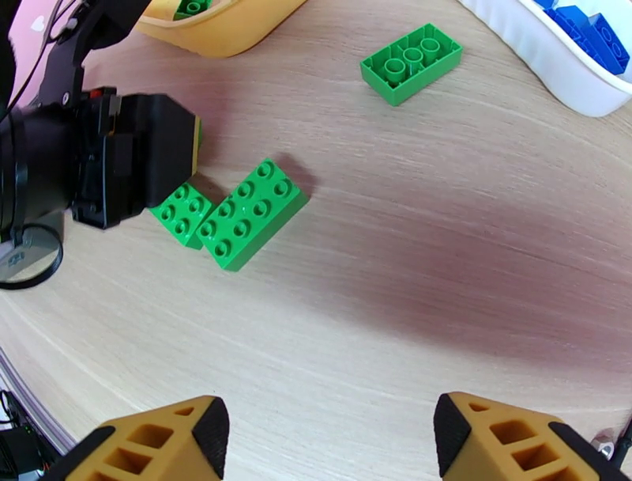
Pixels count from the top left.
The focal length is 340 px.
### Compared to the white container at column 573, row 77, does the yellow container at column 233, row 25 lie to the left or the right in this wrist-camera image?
left

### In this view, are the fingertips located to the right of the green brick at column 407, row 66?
Nope.

